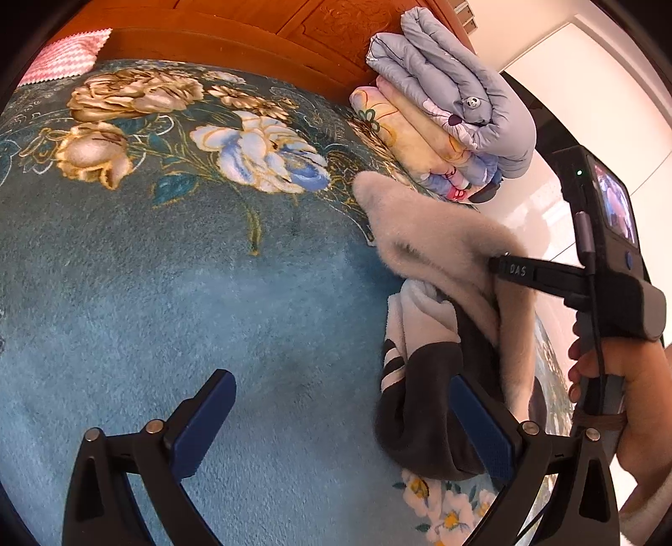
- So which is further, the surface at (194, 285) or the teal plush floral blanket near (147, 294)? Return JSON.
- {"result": "surface at (194, 285)"}
